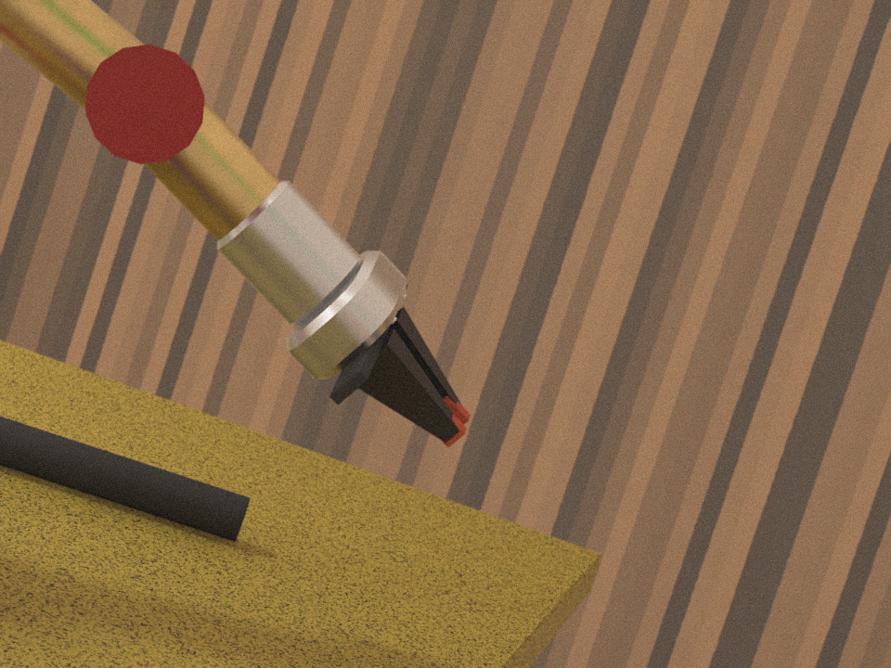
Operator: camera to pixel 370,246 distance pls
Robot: I'd estimate 3.81 metres.
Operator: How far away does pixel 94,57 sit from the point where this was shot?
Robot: The camera is 1.05 metres from pixel 94,57.
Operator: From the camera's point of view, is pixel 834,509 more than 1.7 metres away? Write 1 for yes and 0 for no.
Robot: 1
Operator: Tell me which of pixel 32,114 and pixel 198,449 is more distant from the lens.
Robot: Pixel 32,114 lies farther out.
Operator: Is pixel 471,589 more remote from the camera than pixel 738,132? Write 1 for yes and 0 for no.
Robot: 0
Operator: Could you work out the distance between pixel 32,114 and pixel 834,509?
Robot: ~1.58 metres
